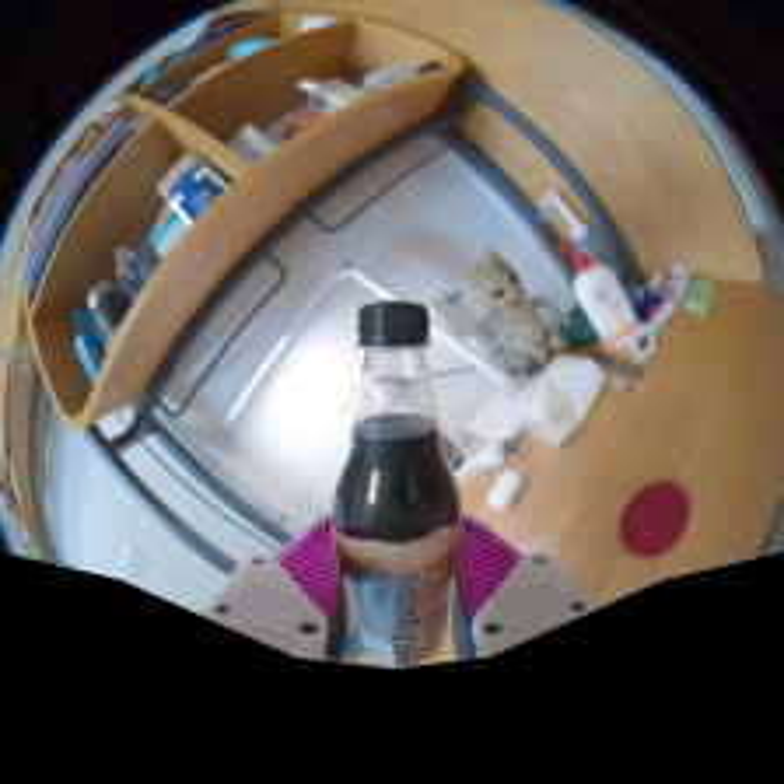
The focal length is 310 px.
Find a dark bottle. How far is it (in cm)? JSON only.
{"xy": [397, 512], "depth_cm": 9.4}
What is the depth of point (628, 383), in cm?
34.9
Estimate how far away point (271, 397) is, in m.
0.542
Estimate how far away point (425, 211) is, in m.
0.534
